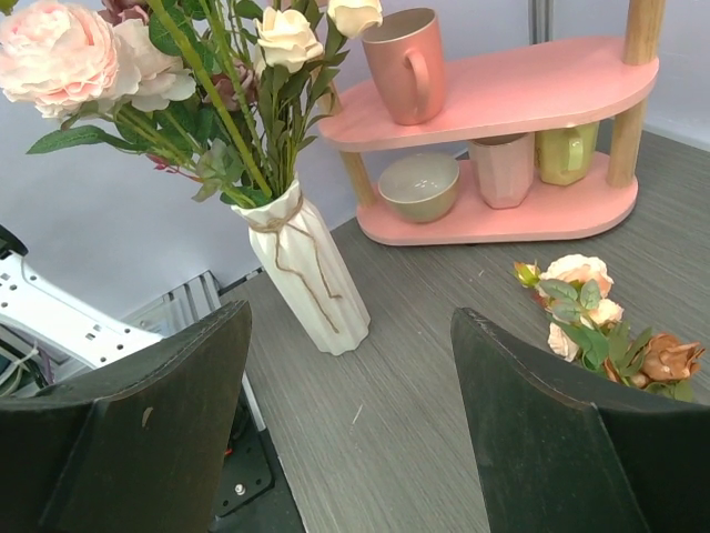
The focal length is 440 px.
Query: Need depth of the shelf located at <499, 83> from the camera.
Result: Looks like 508 mm.
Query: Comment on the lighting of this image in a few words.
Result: Bright, fairly even lighting
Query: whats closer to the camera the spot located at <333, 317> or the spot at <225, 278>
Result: The spot located at <333, 317> is closer.
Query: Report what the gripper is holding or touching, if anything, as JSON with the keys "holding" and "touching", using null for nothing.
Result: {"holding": null, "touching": null}
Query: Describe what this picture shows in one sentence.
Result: Two dark gripper fingers are open over a grey wood-grain surface with a tilted white vase of flowers, a pink two-tier shelf holding cups and a bowl, and a small bunch of flowers lying to the right.
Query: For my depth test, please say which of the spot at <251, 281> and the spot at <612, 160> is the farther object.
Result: The spot at <251, 281>, by depth.
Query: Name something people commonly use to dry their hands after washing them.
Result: A towel
